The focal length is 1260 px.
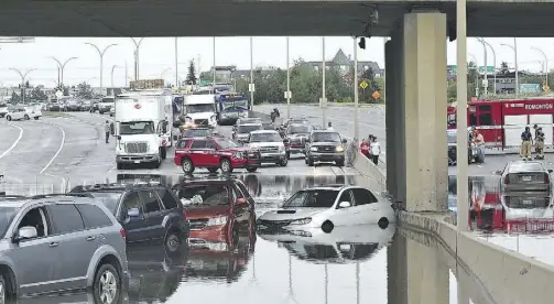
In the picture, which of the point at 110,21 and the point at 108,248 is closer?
the point at 108,248

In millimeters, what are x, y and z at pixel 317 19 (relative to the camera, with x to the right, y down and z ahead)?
(1277, -4167, 39717)

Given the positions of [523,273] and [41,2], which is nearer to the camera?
[523,273]

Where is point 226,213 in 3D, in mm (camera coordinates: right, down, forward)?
(-1279, 1544, 31821)

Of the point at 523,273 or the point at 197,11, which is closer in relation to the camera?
the point at 523,273

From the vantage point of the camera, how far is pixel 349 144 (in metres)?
72.2

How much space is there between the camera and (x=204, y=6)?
112 feet

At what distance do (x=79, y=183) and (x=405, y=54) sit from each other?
24578 mm

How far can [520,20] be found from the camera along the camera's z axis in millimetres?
41297

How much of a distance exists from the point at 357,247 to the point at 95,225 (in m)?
11.1

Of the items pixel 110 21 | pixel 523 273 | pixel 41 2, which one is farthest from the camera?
pixel 110 21

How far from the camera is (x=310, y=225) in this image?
111 ft

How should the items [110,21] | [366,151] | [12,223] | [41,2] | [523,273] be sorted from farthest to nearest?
[366,151]
[110,21]
[41,2]
[12,223]
[523,273]

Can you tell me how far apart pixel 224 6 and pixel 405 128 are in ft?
20.3

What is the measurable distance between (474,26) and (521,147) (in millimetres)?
32591

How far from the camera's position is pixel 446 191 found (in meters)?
35.0

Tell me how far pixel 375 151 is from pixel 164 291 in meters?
54.4

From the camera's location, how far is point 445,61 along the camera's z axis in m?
35.5

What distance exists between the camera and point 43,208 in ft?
58.6

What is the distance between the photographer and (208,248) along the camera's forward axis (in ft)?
92.0

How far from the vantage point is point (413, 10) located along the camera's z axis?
35312 millimetres

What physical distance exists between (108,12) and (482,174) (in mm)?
34913

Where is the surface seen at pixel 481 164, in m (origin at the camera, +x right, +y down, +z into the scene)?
(12.24, 0.76, 75.99)
